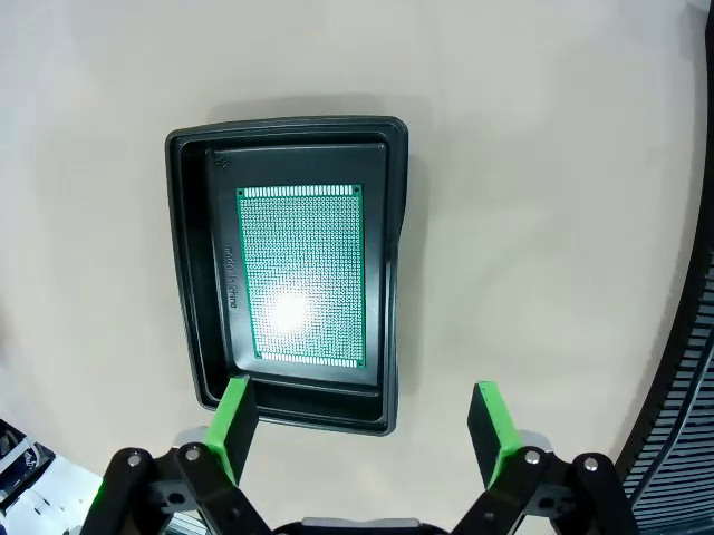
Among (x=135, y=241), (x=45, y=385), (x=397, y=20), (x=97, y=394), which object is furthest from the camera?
(x=45, y=385)

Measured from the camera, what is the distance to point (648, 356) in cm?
22.2

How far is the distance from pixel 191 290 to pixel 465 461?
0.765 ft

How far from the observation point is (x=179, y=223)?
0.222 meters

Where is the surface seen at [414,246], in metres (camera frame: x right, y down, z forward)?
(0.034, -0.019, 0.232)

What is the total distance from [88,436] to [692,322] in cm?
58.5

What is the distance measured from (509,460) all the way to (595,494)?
0.026m

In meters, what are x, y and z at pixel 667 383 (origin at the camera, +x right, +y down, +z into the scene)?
(0.215, 0.073, 0.209)

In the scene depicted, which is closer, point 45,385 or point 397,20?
point 397,20

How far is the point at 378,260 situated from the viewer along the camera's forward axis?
235 mm

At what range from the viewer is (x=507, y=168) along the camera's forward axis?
0.679ft

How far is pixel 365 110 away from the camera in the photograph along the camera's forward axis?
0.212m

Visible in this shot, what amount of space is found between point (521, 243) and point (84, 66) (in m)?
0.345

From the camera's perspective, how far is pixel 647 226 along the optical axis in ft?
0.650

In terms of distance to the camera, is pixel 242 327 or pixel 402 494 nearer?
pixel 242 327

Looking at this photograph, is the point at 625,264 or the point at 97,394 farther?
the point at 97,394

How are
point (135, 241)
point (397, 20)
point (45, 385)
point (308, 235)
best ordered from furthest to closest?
point (45, 385) > point (135, 241) > point (308, 235) > point (397, 20)

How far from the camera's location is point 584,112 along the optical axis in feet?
0.613

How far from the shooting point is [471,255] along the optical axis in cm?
22.7

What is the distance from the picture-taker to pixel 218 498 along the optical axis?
0.077 m

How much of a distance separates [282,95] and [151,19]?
0.125m

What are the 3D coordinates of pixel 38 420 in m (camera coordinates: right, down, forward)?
(-0.439, 0.196, 0.400)

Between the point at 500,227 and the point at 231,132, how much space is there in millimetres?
161
